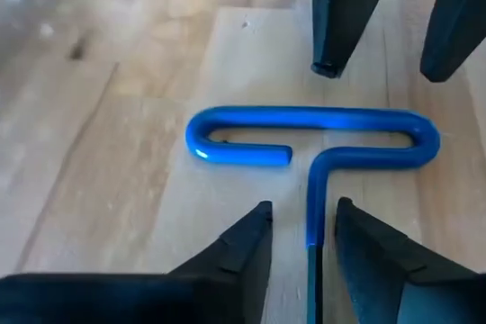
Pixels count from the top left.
**Check whether the end effector's approach axis comes within 2 centimetres of the blue T-handle hex key.
A. No
B. Yes**
A.

**Report the distance the blue T-handle hex key lies ahead of the fingertips along the gripper's heading. (in centimetres) A rough figure will do.**
3 centimetres

